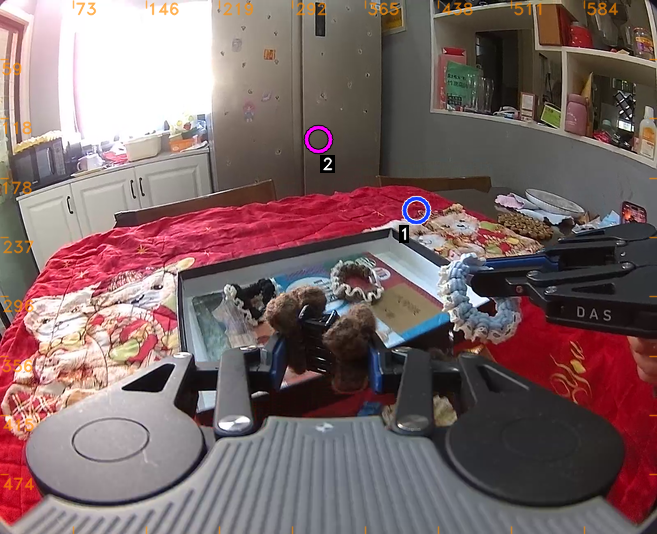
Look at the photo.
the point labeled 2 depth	148.1 cm
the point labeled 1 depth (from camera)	64.6 cm
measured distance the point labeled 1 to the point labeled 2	100.8 cm
